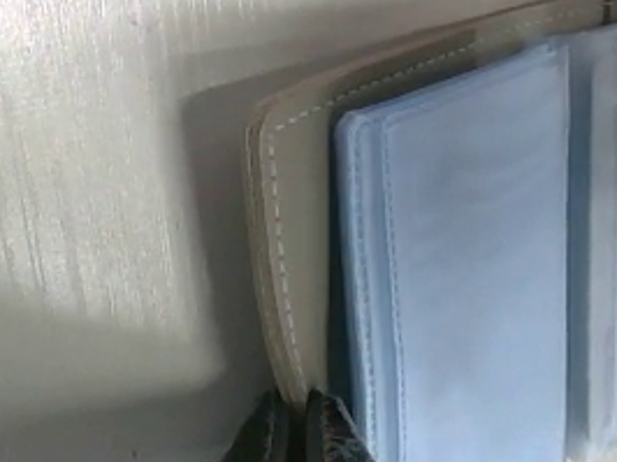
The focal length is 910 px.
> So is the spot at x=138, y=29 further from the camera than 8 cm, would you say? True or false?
True
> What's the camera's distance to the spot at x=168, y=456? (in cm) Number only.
13.6
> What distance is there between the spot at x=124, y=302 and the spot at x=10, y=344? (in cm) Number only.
1.7
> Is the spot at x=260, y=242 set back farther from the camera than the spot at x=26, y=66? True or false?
True
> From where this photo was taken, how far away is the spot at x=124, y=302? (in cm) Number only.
12.5
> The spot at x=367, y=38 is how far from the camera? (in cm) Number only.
14.6
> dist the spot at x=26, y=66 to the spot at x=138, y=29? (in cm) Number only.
1.6
